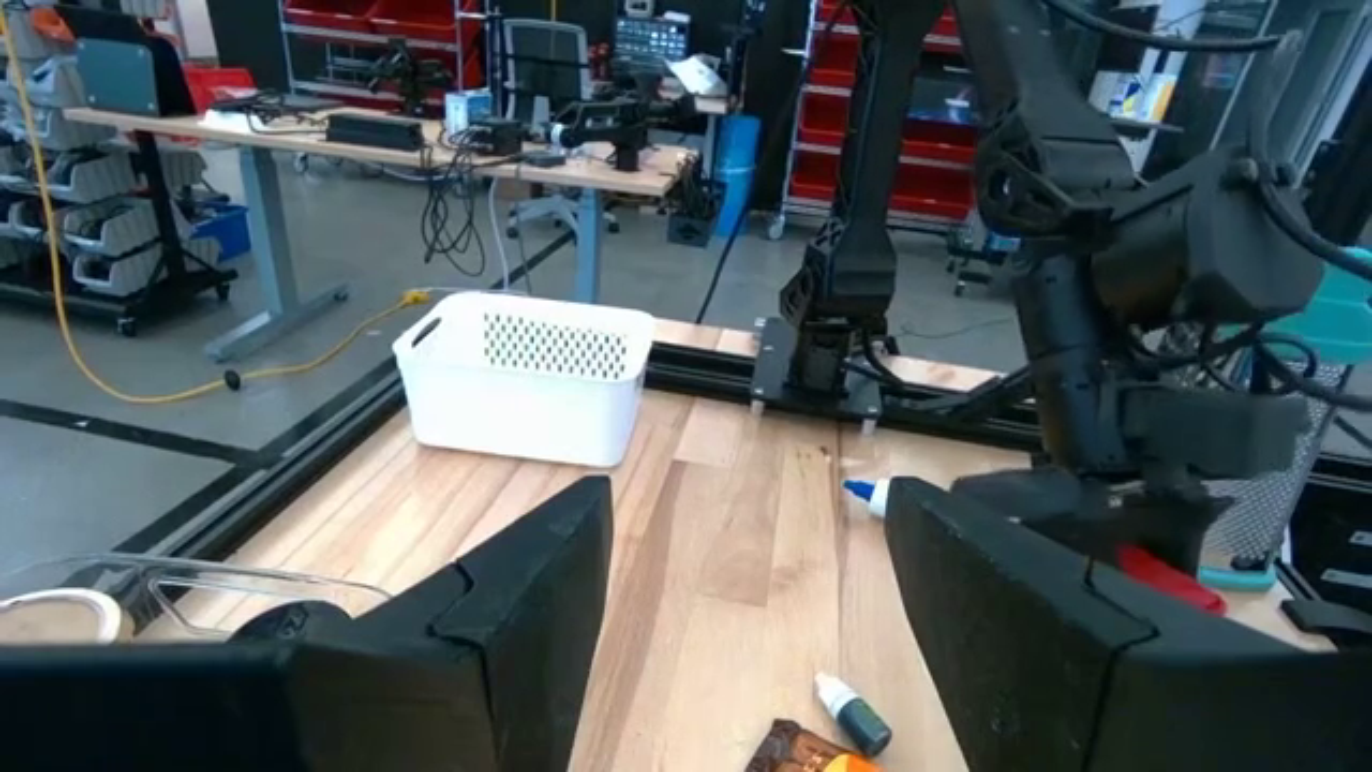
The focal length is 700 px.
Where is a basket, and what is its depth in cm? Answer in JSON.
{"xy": [537, 397], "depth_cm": 53.1}
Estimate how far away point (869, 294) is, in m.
0.61
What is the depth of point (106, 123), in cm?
200.8
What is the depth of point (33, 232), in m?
2.30
